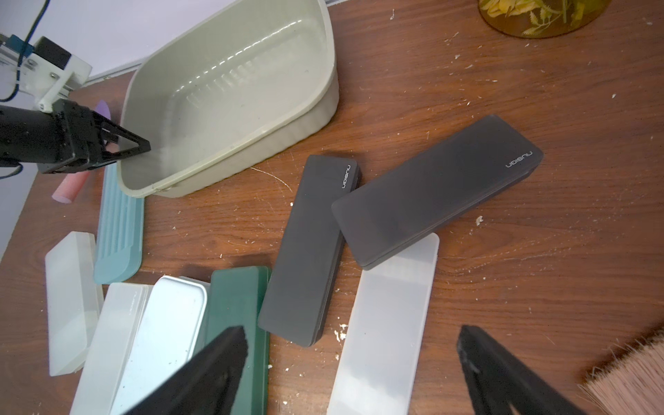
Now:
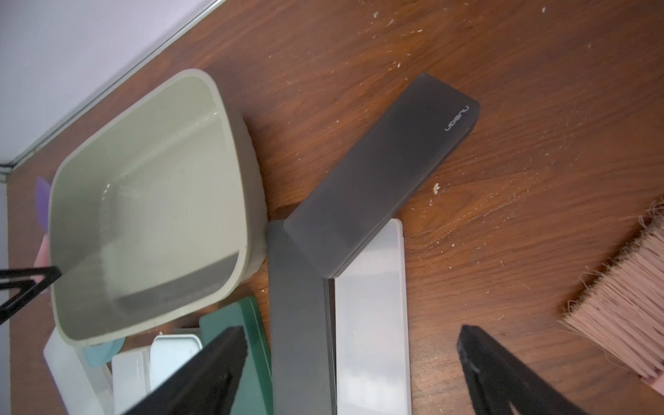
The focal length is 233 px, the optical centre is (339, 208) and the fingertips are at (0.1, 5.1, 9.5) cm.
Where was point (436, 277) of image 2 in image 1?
[460, 304]
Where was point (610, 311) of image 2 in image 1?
[637, 390]
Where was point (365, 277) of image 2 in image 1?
[392, 281]
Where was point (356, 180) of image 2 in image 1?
[410, 187]
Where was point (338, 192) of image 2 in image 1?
[390, 192]
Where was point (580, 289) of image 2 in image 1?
[607, 360]
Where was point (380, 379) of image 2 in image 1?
[381, 388]
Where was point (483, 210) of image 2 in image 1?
[522, 254]
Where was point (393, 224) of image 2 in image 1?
[432, 239]
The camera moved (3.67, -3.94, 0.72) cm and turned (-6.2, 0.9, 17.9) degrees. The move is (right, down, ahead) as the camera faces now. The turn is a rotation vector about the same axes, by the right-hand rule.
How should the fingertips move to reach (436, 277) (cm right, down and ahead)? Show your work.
In image 1: (460, 304)
Lens distortion: small
Without the rotation = (460, 304) rotated by (6.2, -0.9, -17.9) degrees = (471, 236)
Shift in y = 236 − 277 = -41 px
Pixels from centre = 236 − 208 = 28 px
Depth = (focal length × move down − pixels from centre × move ahead) / shift = (233 × (-3.94) − 28 × 0.72) / (-41) = (-918.02 − 20.16) / (-41) = -938.18 / (-41) = 22.9 cm
Right of the camera ≈ 9.5 cm
Down from the camera ≈ 6.4 cm
Offset = (right, down, depth) − fingertips = (9.5, 6.4, 22.9) − (0.1, 5.1, 9.5) = (9.4, 1.3, 13.4) cm
Between the fingers? no
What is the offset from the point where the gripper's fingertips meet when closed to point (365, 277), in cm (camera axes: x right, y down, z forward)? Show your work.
In image 1: (392, 281)
Lens distortion: small
Without the rotation = (392, 281) rotated by (6.2, -0.9, -17.9) degrees = (402, 236)
Shift in y = 236 − 277 = -41 px
Pixels from centre = 236 − 208 = 28 px
Depth = (focal length × move down − pixels from centre × move ahead) / shift = (233 × (-3.94) − 28 × 0.72) / (-41) = (-918.02 − 20.16) / (-41) = -938.18 / (-41) = 22.9 cm
Right of the camera ≈ 2.5 cm
Down from the camera ≈ 6.3 cm
Offset = (right, down, depth) − fingertips = (2.5, 6.3, 22.9) − (0.1, 5.1, 9.5) = (2.4, 1.2, 13.4) cm
Between the fingers? no
